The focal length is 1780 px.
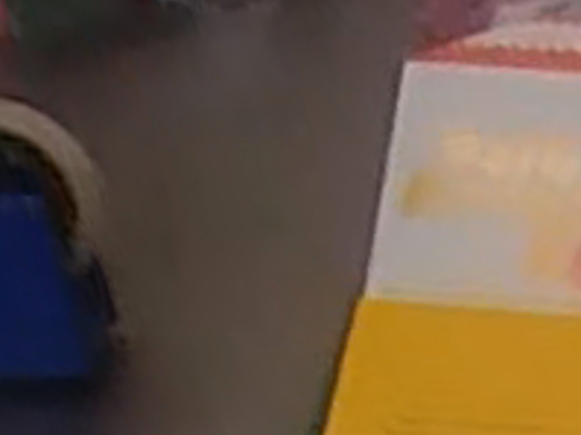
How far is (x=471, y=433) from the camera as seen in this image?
1.539 feet

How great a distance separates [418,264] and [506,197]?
3.7 cm

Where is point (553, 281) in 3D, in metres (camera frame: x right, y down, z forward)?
(0.087, 0.021, 0.586)

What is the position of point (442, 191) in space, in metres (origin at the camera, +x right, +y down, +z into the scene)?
(0.050, -0.009, 0.588)

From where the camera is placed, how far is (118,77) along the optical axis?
4.305 ft

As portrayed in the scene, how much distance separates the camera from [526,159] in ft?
1.920

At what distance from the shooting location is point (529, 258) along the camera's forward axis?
1.927 ft

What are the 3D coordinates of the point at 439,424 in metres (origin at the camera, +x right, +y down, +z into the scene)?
(0.040, 0.055, 0.474)

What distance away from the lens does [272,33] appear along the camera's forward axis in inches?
48.38

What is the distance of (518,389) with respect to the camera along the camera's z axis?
46.5 centimetres

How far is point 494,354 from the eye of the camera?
474mm

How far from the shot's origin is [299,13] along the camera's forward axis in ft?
3.980

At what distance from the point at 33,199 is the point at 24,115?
35 mm

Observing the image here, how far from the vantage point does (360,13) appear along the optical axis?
111.5 cm
